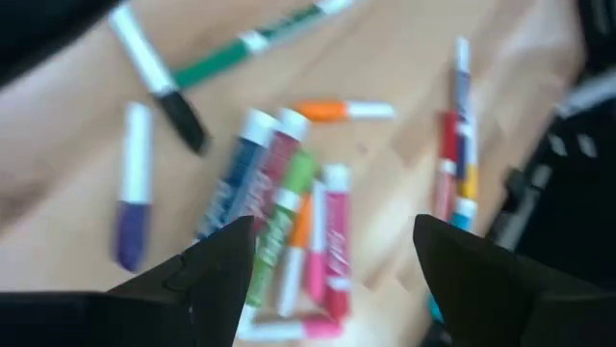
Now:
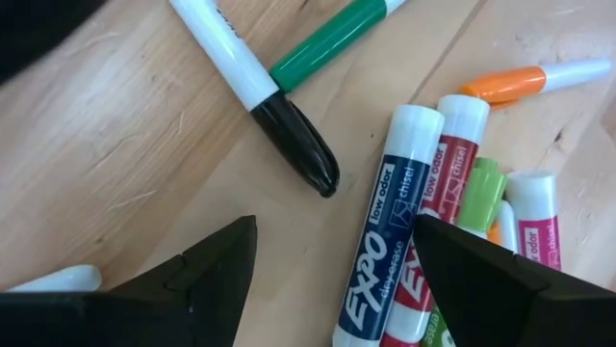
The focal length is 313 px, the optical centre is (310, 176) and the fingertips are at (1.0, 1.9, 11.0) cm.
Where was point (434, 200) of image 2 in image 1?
[269, 169]
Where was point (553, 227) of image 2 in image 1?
[346, 200]
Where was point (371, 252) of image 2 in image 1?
[220, 192]
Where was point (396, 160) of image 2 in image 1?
[243, 140]
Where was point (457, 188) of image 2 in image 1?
[282, 164]
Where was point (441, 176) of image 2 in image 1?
[276, 156]
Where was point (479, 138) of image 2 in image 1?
[300, 137]
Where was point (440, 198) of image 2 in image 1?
[271, 168]
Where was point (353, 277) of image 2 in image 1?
[206, 205]
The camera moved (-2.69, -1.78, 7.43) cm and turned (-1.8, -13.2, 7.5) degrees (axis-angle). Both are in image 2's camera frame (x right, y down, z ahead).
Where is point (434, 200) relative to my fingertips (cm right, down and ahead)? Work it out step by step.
Match in image 1: (269, 169)
Lens distortion: small
Corrected for the turn = (269, 169) rotated by (1.8, 13.2, -7.5) degrees = (340, 160)
Disparity in x = 340 - 434 = -94 px
Pixels from centre = 340 - 310 = 30 px
Depth = (focal length * move right - pixels from centre * move ahead) / disparity = (313 * (-2.69) - 30 * 7.43) / (-94) = (-841.97 - 222.9) / (-94) = -1064.87 / (-94) = 11.3 cm
Right of the camera = (x - centre x) * depth / focal length = (434 - 310) * 11.3 / 313 = 4.5 cm
Down from the camera = (y - centre y) * depth / focal length = (200 - 176) * 11.3 / 313 = 0.9 cm
From the fingertips = (right, down, depth) - fingertips = (4.5, 0.9, 11.3) - (1.0, 1.9, 11.0) = (3.5, -1.0, 0.3) cm
Between the fingers? maybe
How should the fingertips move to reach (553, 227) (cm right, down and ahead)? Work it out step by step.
Match in image 1: (346, 200)
Lens distortion: small
Corrected for the turn = (346, 200) rotated by (1.8, 13.2, -7.5) degrees = (425, 181)
Disparity in x = 425 - 553 = -128 px
Pixels from centre = 425 - 310 = 115 px
Depth = (focal length * move right - pixels from centre * move ahead) / disparity = (313 * (-2.69) - 115 * 7.43) / (-128) = (-841.97 - 854.45) / (-128) = -1696.42 / (-128) = 13.3 cm
Right of the camera ≈ 10.5 cm
Down from the camera ≈ 2.2 cm
From the fingertips = (right, down, depth) - fingertips = (10.5, 2.2, 13.3) - (1.0, 1.9, 11.0) = (9.5, 0.3, 2.3) cm
Between the fingers? no
